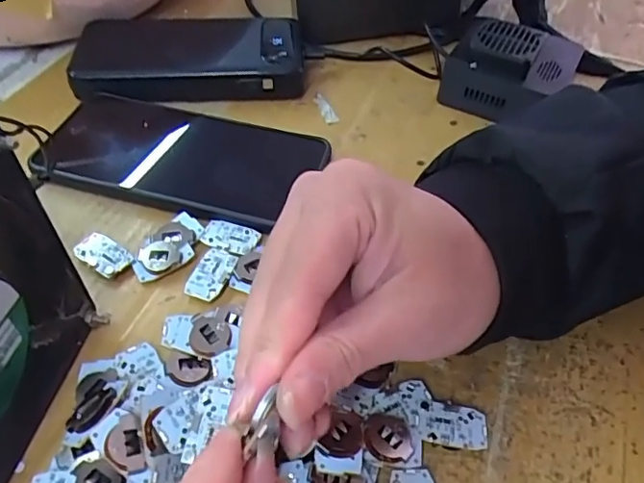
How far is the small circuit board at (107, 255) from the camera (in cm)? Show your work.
Opposite edges: (82, 240), (124, 269)
Actual size across the line of sight ≈ 2.6 cm
Size in the image = √((124 - 82)² + (269 - 240)²) = 51 px
Focal length ≈ 540 px
Distance from the camera = focal length × actual size / size in the image = 540 × 2.6 / 51 = 27.5 cm
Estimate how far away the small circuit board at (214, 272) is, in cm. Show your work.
Opposite edges: (223, 249), (198, 299)
Actual size across the line of sight ≈ 2.8 cm
Size in the image = √((223 - 198)² + (299 - 249)²) = 56 px
Distance from the camera = focal length × actual size / size in the image = 540 × 2.8 / 56 = 27.0 cm
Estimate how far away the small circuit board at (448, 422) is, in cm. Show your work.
Opposite edges: (417, 422), (487, 434)
Actual size across the line of sight ≈ 3.0 cm
Size in the image = √((487 - 417)² + (434 - 422)²) = 71 px
Distance from the camera = focal length × actual size / size in the image = 540 × 3.0 / 71 = 22.8 cm
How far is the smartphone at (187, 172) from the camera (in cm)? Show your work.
Opposite edges: (68, 118), (323, 169)
Actual size across the line of sight ≈ 15.4 cm
Size in the image = √((323 - 68)² + (169 - 118)²) = 260 px
Distance from the camera = focal length × actual size / size in the image = 540 × 15.4 / 260 = 32.0 cm
